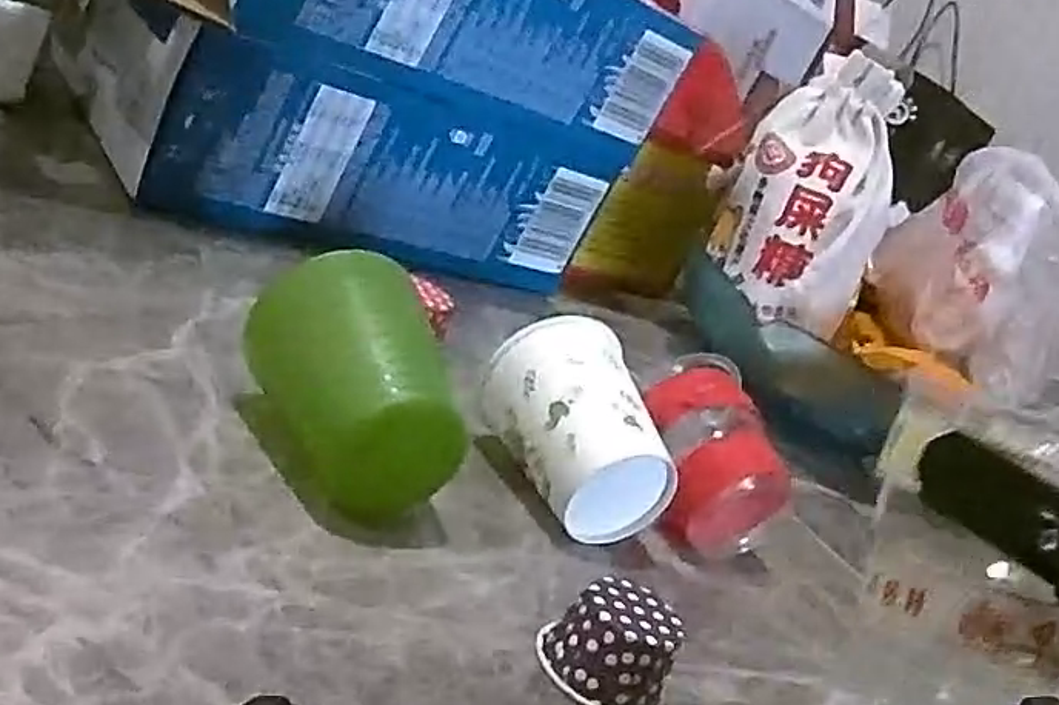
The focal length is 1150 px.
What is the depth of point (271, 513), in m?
0.380
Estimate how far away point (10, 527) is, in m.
0.299
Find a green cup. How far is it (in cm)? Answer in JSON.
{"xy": [354, 382], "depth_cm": 38.8}
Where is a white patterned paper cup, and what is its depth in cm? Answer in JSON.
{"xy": [585, 428], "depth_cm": 46.4}
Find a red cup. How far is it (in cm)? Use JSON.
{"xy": [724, 459], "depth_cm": 51.2}
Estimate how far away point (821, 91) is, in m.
0.739
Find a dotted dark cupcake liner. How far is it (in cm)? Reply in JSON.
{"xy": [616, 647], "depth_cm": 37.6}
